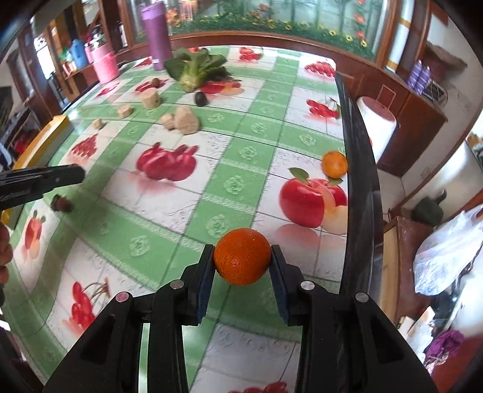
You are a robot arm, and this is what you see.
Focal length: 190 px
[request] check: width of the orange at (242, 255) < 17 mm? True or false?
[reply] false
[request] dist the small dark fruit at (200, 97) to the orange at (242, 255) in millimetres?
[reply] roughly 262 mm
[request] What depth would a depth sensor at the camera report for the orange at (242, 255) in millimetres?
[reply] roughly 98 mm
